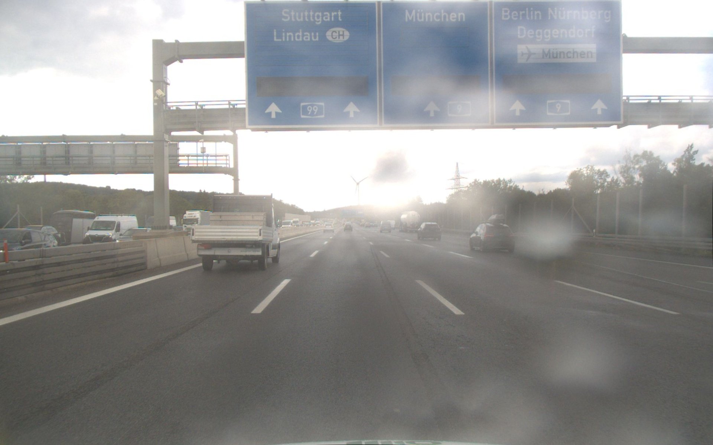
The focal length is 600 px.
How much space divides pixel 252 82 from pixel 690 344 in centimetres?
2239

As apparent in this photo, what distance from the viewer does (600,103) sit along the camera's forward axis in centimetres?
2546

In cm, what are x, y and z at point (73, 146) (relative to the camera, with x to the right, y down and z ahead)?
(-2328, -557, 4830)

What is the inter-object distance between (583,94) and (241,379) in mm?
25132

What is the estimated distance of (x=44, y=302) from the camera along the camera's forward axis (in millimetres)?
11829

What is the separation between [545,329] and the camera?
881cm

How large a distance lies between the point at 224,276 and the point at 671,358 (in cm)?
1189

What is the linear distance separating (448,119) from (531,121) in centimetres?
379

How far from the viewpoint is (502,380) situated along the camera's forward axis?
19.5 feet

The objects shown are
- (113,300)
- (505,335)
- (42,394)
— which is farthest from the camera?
(113,300)

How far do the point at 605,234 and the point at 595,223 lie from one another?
1.78m

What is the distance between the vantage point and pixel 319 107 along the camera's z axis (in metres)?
26.9

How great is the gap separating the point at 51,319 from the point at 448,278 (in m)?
10.5

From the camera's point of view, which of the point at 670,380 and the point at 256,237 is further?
the point at 256,237

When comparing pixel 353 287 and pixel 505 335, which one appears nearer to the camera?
pixel 505 335

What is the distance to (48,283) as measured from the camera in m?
12.6

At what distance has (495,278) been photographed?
16997mm

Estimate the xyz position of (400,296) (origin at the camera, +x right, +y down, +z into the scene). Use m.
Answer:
(0.82, 1.58, 12.78)

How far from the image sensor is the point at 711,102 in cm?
2896

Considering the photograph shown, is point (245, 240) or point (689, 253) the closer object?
point (245, 240)

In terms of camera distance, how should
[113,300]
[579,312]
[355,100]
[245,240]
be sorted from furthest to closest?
[355,100] → [245,240] → [113,300] → [579,312]

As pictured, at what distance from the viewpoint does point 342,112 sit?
26977 mm

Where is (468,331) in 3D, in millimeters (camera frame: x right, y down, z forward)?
(1526, 1557, 8661)
